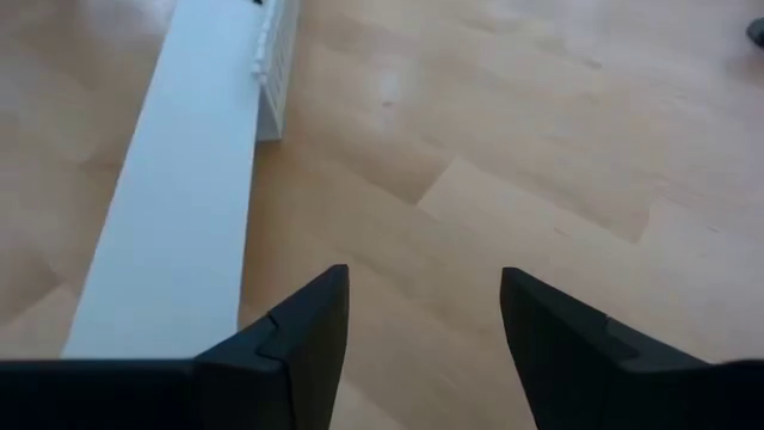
The fingertips will meet the flat white cover @ 179,204 after a gripper-frame move of 9.4 centimetres to the left, 0.4 centimetres up and 5.5 centimetres forward.
